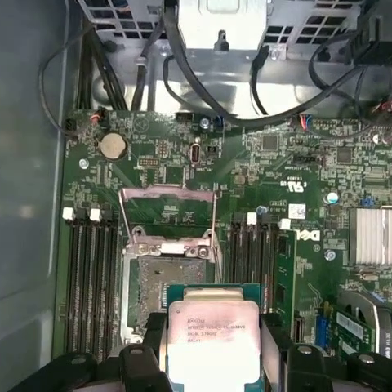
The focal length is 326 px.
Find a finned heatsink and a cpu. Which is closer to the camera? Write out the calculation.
Finned heatsink: pixel (382, 235), depth ≈ 23.9 cm
Cpu: pixel (211, 348), depth ≈ 15.3 cm
Compare the depths: 15.3 < 23.9
Closer: cpu
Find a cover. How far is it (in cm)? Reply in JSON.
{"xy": [169, 193], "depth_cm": 25.3}
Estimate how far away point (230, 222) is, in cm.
25.1
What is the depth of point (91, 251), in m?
0.251
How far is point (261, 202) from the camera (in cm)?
25.1
